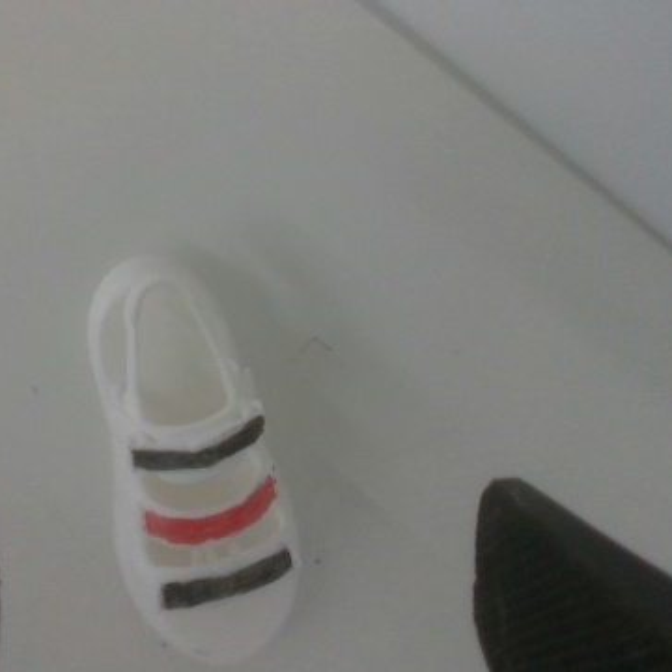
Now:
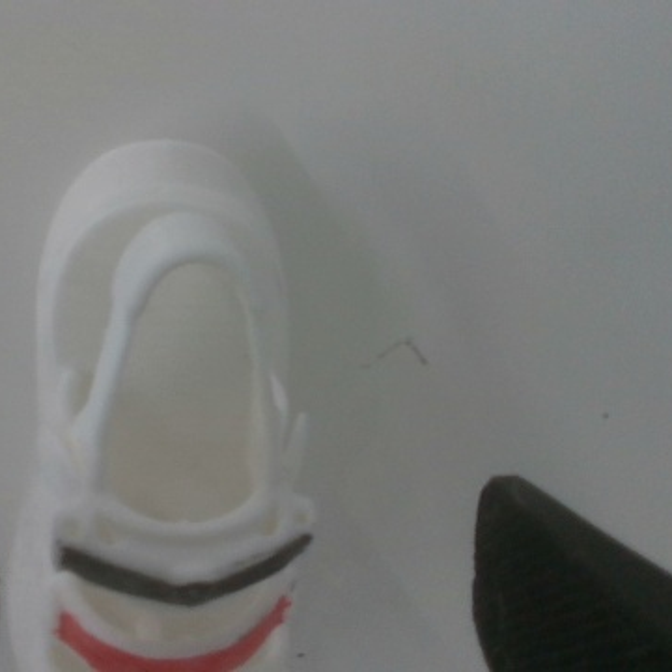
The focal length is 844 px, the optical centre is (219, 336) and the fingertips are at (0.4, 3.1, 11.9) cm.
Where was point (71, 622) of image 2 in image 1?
[152, 517]
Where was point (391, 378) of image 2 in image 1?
[312, 363]
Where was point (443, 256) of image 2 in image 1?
[316, 283]
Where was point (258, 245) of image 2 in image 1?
[199, 294]
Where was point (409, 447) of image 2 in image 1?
[340, 402]
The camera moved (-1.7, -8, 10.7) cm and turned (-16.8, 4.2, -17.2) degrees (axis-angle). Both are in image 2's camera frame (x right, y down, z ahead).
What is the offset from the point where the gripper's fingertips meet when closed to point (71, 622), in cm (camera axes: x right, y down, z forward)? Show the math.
Same point in image 1: (152, 517)
Lens distortion: small
Without the rotation = (152, 517) rotated by (16.8, -4.2, 17.2) degrees = (78, 234)
Disparity in y = 234 - 622 = -388 px
Pixels from centre = 234 - 336 = -102 px
Depth = (focal length * move down - pixels from centre * move ahead) / disparity = (844 * (-8) - (-102) * 10.7) / (-388) = (-6752 - (-1091.4)) / (-388) = -5660.6 / (-388) = 14.6 cm
Right of the camera = (x - centre x) * depth / focal length = (71 - 219) * 14.6 / 844 = -2.6 cm
Down from the camera = (y - centre y) * depth / focal length = (622 - 336) * 14.6 / 844 = 4.9 cm
From the fingertips = (right, down, depth) - fingertips = (-2.6, 4.9, 14.6) - (0.4, 3.1, 11.9) = (-3.0, 1.8, 2.7) cm
Between the fingers? no
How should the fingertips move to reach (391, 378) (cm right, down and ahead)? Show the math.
Same point in image 1: (312, 363)
Lens distortion: small
Without the rotation = (312, 363) rotated by (16.8, -4.2, 17.2) degrees = (277, 133)
Disparity in y = 133 - 378 = -245 px
Pixels from centre = 133 - 336 = -203 px
Depth = (focal length * move down - pixels from centre * move ahead) / disparity = (844 * (-8) - (-203) * 10.7) / (-245) = (-6752 - (-2172.1)) / (-245) = -4579.9 / (-245) = 18.7 cm
Right of the camera = (x - centre x) * depth / focal length = (391 - 219) * 18.7 / 844 = 3.8 cm
Down from the camera = (y - centre y) * depth / focal length = (378 - 336) * 18.7 / 844 = 0.9 cm
From the fingertips = (right, down, depth) - fingertips = (3.8, 0.9, 18.7) - (0.4, 3.1, 11.9) = (3.4, -2.2, 6.8) cm
Between the fingers? no
